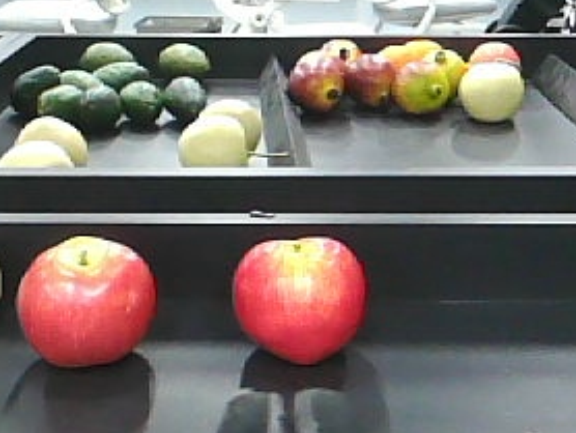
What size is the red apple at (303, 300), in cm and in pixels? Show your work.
Actual span ≈ 9.5 cm
Opposite edges: (235, 300), (365, 300)
Span in the image = 365 - 235 = 130 px
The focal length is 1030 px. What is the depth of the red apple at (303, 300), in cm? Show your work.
Depth = focal length * actual span / span in the image = 1030 * 9.5 / 130 = 75.3 cm
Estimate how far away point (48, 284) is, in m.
0.716
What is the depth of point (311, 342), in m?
0.728
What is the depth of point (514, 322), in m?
0.820
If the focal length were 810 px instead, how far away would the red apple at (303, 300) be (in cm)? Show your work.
Depth = focal length * actual span / span in the image = 810 * 9.5 / 130 = 59.2 cm
